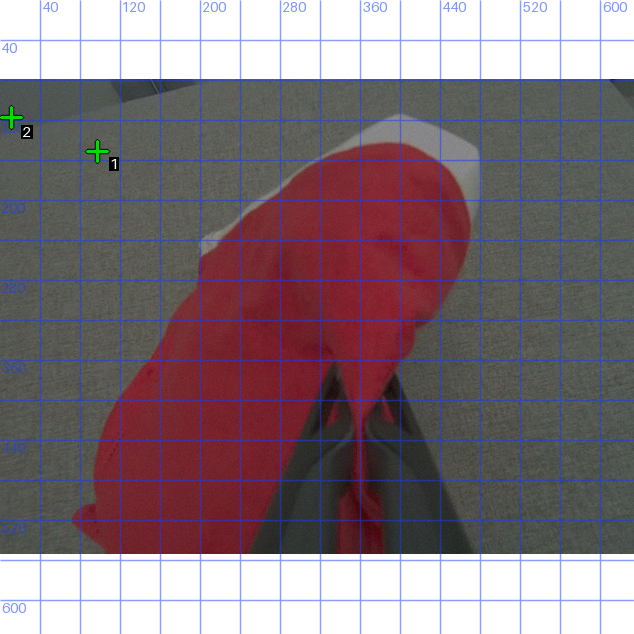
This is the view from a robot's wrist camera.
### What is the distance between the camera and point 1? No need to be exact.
29cm, roughly.

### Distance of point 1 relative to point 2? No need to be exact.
That's roughly 44cm.

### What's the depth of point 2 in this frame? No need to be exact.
It's roughly 59cm from the lens.

